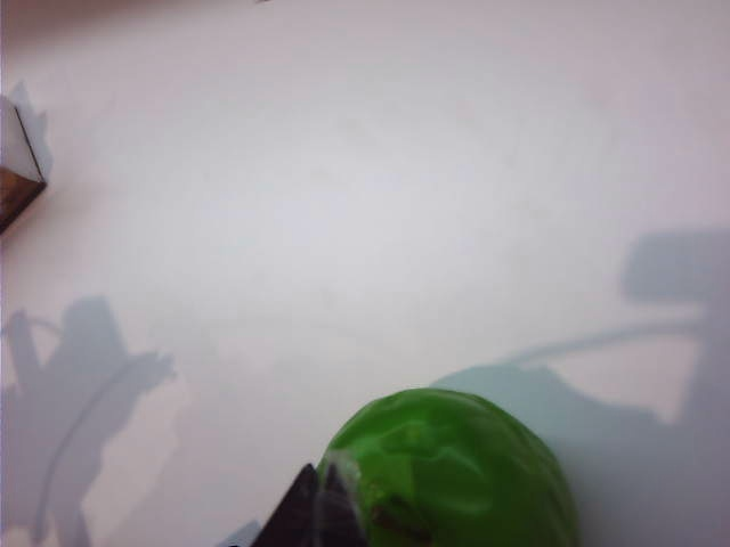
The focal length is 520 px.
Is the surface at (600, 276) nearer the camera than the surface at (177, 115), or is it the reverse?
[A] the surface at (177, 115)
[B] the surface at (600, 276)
[B] the surface at (600, 276)
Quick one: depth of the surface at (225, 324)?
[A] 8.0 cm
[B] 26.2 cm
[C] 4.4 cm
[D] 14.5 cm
[B] 26.2 cm
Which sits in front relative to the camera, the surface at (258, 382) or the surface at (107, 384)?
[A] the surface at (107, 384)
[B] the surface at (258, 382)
[B] the surface at (258, 382)
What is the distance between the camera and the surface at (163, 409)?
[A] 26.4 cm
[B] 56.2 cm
[A] 26.4 cm
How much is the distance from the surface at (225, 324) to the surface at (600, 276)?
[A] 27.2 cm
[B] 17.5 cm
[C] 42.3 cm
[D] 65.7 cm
[B] 17.5 cm
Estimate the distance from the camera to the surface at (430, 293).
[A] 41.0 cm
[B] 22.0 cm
[B] 22.0 cm
